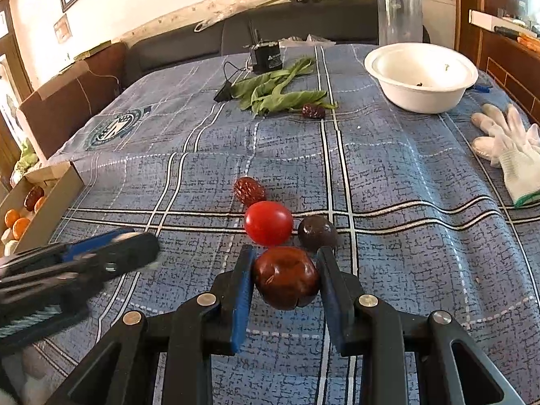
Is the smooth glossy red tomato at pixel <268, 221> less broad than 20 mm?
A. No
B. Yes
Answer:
A
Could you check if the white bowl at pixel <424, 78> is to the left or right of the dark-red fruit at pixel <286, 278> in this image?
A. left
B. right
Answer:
B
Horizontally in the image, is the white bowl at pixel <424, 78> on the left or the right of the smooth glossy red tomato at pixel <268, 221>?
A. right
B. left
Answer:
A
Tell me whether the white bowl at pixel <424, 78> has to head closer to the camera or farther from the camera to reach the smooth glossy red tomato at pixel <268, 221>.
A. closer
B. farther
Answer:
A
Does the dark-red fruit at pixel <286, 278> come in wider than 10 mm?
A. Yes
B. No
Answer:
A
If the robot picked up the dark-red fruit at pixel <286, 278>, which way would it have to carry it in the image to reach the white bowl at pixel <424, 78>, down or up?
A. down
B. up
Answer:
B
